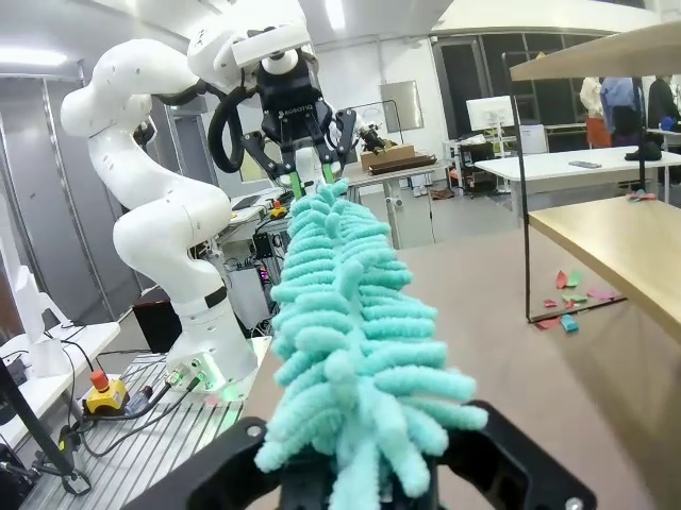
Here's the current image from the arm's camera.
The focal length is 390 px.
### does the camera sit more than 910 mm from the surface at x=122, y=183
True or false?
False.

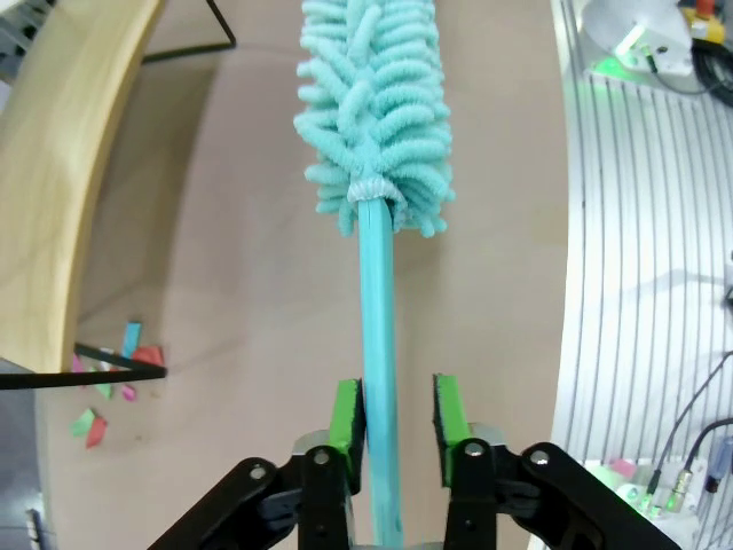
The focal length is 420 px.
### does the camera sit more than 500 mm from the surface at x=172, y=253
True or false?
False.

